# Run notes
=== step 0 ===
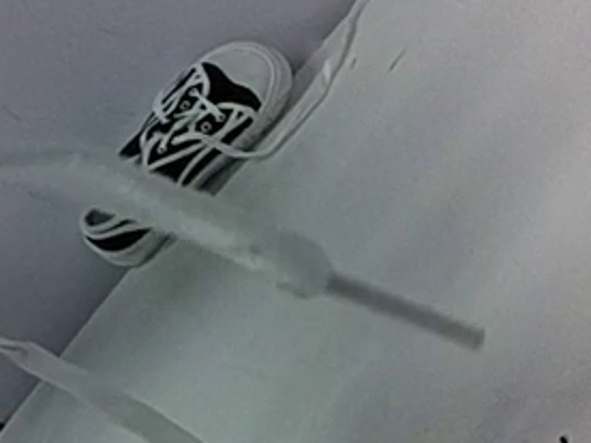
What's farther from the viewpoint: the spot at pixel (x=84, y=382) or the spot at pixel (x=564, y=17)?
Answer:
The spot at pixel (x=84, y=382)
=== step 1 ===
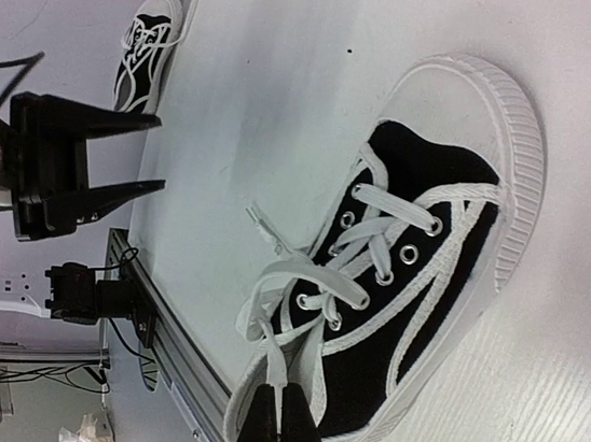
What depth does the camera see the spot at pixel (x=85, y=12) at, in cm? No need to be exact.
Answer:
53 cm
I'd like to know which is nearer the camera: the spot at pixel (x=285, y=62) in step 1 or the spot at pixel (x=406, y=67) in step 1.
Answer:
The spot at pixel (x=406, y=67) in step 1
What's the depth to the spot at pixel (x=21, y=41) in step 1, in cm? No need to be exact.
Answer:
48 cm
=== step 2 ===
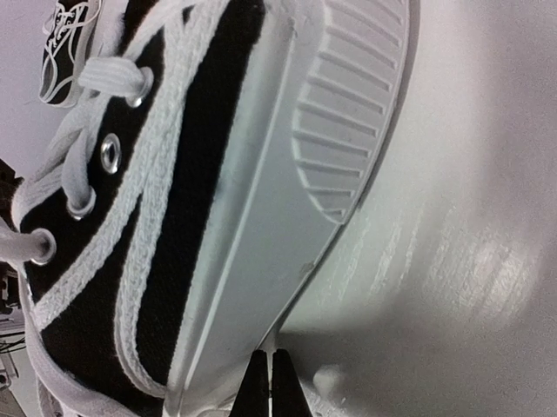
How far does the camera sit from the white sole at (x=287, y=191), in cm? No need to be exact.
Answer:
6 cm
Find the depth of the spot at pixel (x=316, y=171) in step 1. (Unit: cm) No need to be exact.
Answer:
28 cm
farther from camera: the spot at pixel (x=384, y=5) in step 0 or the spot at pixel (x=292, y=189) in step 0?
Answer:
The spot at pixel (x=384, y=5) in step 0
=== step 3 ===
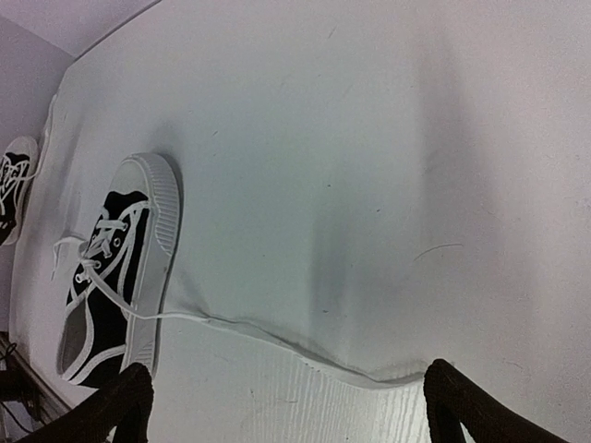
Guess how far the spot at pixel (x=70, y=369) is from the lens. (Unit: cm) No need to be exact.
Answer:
21 cm
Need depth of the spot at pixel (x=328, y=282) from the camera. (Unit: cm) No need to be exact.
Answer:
22 cm
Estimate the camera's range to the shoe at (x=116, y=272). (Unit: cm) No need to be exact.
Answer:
25 cm
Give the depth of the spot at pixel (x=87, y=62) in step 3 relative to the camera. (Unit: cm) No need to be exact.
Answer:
56 cm
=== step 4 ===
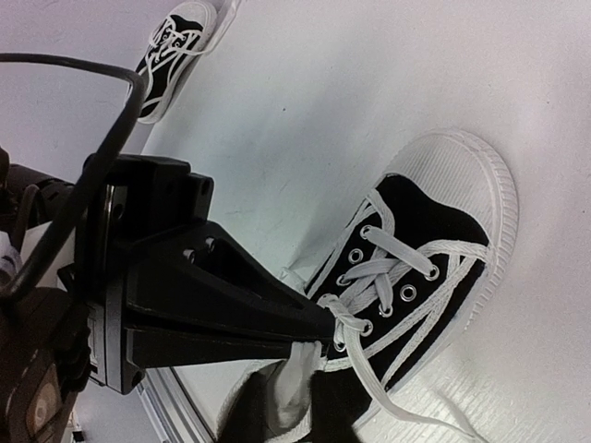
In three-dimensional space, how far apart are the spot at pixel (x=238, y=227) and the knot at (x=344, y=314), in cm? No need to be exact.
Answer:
20 cm
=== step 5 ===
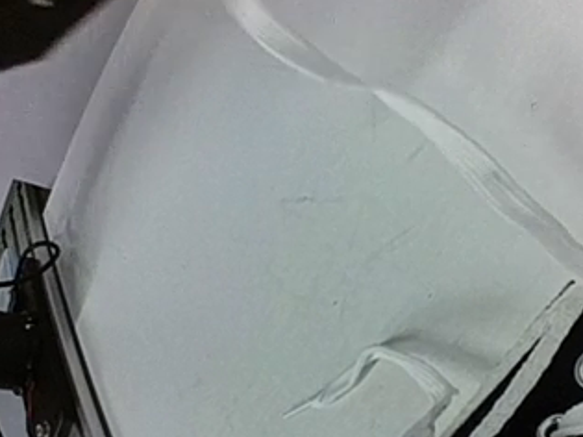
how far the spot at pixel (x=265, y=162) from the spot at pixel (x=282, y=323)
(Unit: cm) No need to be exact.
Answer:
8 cm
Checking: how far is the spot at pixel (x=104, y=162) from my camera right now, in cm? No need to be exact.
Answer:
51 cm
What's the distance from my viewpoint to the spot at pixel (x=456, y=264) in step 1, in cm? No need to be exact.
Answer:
14 cm
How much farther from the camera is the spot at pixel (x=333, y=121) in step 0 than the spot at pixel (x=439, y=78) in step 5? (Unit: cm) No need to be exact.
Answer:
36 cm
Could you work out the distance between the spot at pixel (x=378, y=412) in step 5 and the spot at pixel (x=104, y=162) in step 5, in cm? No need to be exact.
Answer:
35 cm
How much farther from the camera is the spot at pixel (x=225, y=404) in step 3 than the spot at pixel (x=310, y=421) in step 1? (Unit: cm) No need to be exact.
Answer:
16 cm
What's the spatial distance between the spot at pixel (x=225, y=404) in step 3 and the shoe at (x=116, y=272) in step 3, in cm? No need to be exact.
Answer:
15 cm
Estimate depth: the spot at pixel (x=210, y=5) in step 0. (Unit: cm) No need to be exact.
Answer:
71 cm
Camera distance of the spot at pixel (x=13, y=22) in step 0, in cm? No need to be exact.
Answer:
63 cm
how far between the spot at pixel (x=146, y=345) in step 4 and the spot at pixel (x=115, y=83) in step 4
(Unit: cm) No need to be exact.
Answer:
56 cm
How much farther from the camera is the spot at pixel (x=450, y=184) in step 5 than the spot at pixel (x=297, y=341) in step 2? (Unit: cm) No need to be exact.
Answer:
14 cm
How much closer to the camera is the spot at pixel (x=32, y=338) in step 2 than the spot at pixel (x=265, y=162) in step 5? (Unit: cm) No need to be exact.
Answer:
26 cm
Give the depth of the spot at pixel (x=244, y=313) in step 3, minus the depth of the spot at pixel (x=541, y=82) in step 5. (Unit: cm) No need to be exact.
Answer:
4 cm
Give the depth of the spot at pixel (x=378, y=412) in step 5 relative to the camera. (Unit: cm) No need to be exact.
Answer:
23 cm
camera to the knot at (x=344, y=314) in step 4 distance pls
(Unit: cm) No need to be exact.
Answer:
15 cm
